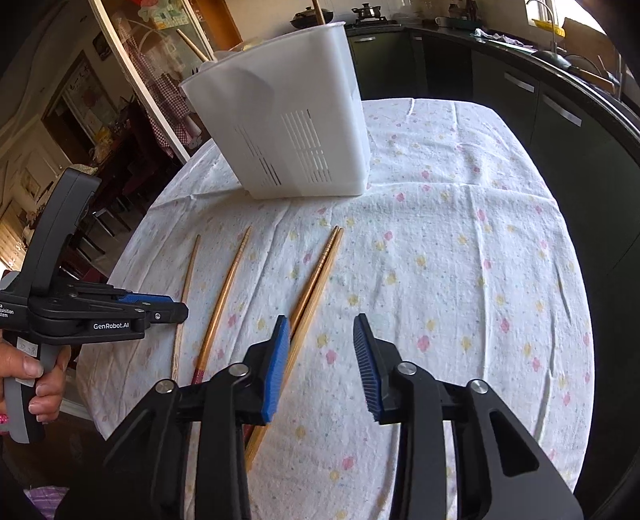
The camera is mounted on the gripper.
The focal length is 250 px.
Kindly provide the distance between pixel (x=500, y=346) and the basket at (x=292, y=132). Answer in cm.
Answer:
21.8
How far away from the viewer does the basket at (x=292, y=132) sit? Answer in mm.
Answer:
178
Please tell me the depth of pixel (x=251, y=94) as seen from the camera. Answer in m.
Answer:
0.150
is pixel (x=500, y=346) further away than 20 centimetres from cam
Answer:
no
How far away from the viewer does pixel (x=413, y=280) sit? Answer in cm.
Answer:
16.5
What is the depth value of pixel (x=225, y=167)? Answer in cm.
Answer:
35.2
